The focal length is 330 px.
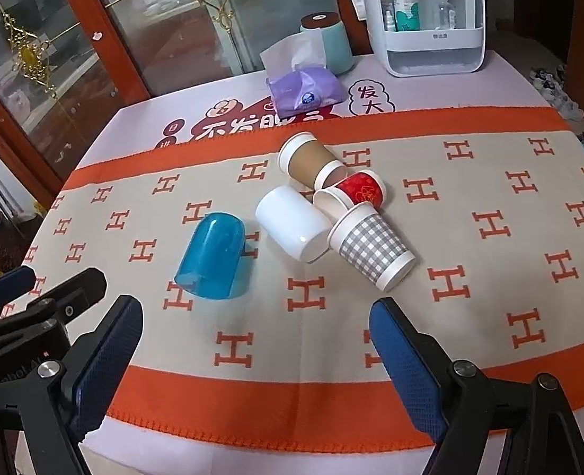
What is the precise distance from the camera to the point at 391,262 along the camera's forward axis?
339mm

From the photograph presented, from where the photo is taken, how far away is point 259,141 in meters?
0.603

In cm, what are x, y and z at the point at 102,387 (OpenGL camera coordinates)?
(-5.3, -4.5, -7.5)

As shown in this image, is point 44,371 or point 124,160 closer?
point 44,371

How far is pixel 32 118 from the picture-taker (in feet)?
3.383

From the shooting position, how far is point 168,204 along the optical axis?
0.553 meters

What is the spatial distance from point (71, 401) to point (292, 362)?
0.313 meters

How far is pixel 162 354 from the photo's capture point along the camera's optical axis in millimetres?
384

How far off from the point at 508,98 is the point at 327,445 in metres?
0.710

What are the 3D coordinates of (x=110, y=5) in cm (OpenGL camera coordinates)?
(-49.2, 65.0, -63.1)

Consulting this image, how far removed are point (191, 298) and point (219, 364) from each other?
0.358ft

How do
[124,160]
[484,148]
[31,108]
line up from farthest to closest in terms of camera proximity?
[31,108], [124,160], [484,148]

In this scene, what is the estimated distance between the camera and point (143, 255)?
49.3cm

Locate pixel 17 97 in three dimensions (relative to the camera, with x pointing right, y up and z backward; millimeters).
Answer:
(-1129, 572, -898)

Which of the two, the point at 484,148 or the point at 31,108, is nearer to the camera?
the point at 484,148

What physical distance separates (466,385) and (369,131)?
0.543 m

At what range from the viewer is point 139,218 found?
1.801ft

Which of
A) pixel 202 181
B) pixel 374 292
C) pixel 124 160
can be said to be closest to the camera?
pixel 374 292

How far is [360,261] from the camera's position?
0.359 metres

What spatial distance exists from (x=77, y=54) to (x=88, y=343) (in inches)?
45.63

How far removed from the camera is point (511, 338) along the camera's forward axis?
0.996 ft

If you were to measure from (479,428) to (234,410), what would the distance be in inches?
12.82

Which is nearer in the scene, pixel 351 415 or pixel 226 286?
pixel 351 415
